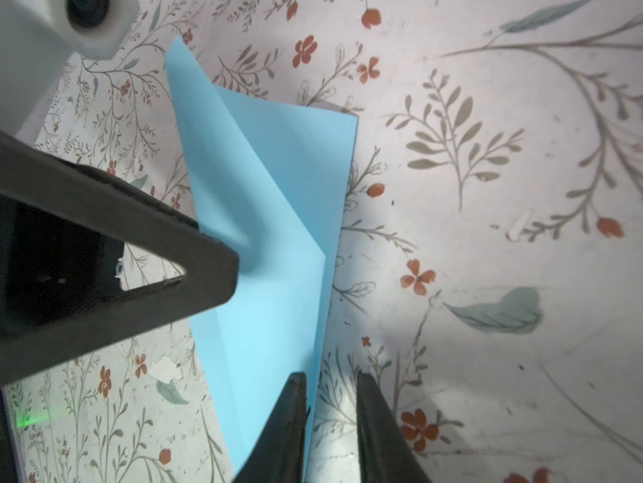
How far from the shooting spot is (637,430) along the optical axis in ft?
0.227

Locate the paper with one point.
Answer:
(277, 200)

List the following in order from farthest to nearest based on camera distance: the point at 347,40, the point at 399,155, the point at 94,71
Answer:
the point at 94,71
the point at 347,40
the point at 399,155

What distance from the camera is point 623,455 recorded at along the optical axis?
0.070 m

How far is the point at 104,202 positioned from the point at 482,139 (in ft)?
0.400

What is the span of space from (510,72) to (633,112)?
0.123 ft

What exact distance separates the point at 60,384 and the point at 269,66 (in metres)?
0.292

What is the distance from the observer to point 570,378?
0.252ft

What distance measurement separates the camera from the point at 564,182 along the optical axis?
0.271 ft

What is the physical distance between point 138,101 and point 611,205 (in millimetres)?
314

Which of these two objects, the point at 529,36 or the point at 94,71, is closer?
the point at 529,36

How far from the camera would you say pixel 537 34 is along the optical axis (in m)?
0.091

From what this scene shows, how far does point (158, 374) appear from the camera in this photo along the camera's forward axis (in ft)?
0.571

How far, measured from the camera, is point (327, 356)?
11.7 cm

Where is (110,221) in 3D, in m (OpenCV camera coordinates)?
(-0.056, -0.005, 0.074)

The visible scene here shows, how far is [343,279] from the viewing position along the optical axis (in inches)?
4.66

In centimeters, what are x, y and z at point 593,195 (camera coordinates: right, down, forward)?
(8.4, -1.3, 7.9)

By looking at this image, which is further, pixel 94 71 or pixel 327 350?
pixel 94 71
